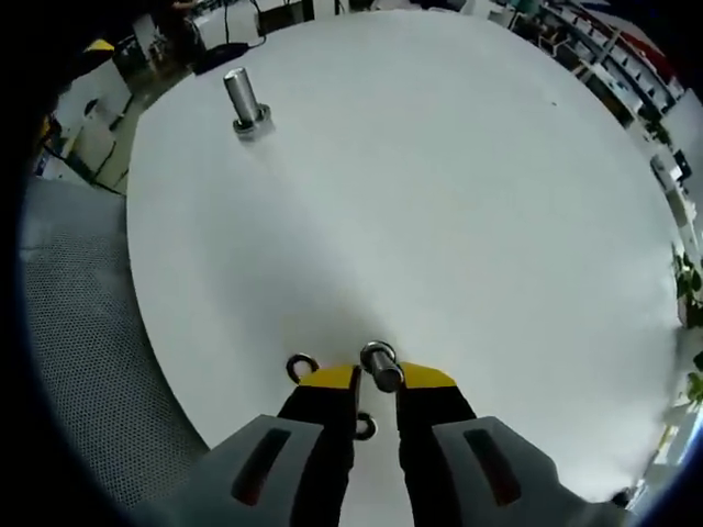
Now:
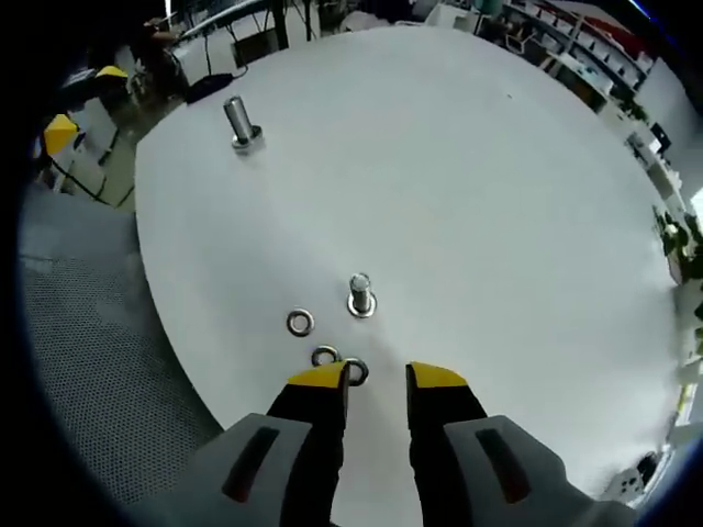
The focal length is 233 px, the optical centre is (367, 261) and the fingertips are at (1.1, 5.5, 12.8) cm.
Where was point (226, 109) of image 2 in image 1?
[227, 83]
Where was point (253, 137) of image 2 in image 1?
[259, 119]
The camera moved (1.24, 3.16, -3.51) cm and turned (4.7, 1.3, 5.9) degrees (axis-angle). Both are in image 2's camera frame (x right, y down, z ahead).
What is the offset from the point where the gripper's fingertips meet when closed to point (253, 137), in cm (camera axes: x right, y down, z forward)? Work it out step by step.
Match in image 1: (259, 119)
Lens distortion: too large to triangulate
Depth: about 19.6 cm
Right of the camera: about -11.9 cm
Down from the camera: about -12.9 cm
Offset = (right, down, depth) - fingertips = (-11.9, -12.9, 19.6) - (1.1, 5.5, 12.8) = (-13.0, -18.4, 6.8) cm
Is that point where the fingertips would close? no
